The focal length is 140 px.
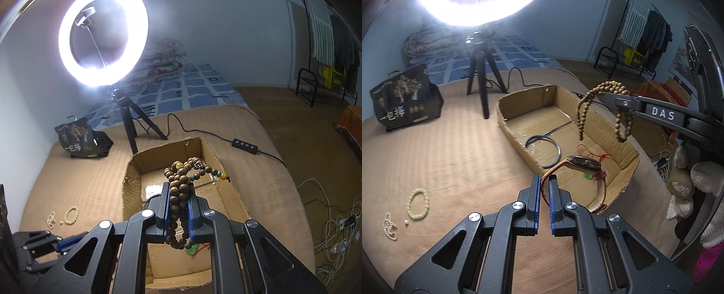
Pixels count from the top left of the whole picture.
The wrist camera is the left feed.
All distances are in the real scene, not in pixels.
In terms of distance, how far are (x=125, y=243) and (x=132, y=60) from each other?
0.28 metres

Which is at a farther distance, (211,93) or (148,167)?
(211,93)

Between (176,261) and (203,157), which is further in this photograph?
(203,157)

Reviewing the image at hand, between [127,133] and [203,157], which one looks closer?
[203,157]

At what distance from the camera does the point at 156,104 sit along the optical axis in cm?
64.8

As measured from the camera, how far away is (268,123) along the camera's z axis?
0.89m

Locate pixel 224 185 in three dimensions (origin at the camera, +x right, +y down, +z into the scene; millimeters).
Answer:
(80, 61, 226)

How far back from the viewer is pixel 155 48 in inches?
30.93

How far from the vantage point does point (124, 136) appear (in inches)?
18.76

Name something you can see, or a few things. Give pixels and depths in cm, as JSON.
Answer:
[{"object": "box", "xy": [130, 180], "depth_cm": 26.7}]

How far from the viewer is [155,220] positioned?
0.07m

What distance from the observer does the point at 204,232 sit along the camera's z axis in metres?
0.07

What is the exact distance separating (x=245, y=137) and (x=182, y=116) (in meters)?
0.24

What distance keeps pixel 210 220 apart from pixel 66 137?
561 millimetres

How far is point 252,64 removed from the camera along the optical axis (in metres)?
1.22

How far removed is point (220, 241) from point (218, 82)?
0.87m

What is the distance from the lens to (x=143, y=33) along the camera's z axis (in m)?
0.17

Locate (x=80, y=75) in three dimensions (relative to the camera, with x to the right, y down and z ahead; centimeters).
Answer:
(-24.8, -19.0, 25.0)
